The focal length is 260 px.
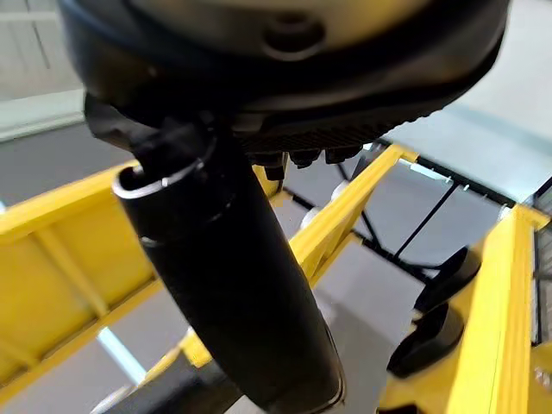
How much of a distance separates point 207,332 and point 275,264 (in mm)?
28

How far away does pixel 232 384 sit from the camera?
0.177 metres

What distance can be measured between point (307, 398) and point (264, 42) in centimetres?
10.8

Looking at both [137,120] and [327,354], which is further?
[327,354]

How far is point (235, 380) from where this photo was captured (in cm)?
8.1

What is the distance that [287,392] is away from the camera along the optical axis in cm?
8.9

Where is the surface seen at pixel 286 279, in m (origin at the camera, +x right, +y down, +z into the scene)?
(0.003, 0.019, 0.075)

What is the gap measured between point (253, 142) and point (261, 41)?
0.029 m

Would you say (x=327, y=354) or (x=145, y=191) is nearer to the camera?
(x=145, y=191)

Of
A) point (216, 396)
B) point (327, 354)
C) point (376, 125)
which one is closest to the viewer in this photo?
point (376, 125)

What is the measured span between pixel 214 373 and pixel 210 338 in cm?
12.5

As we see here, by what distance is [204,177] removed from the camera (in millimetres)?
56

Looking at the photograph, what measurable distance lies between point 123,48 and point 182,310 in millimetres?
61

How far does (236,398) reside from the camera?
7.03 inches

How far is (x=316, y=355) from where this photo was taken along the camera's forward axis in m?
0.090

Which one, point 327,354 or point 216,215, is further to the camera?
point 327,354

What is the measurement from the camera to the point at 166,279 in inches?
2.66

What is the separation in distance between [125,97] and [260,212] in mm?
38

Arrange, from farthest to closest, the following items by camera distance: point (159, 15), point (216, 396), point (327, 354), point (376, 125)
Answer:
point (216, 396) > point (327, 354) > point (376, 125) > point (159, 15)

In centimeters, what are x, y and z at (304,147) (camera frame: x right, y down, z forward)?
(0.9, -2.0, 7.5)

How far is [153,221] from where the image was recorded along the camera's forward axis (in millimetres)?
59

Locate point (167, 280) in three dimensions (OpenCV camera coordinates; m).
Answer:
(-0.028, 0.017, 0.068)

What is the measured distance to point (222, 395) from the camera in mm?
176
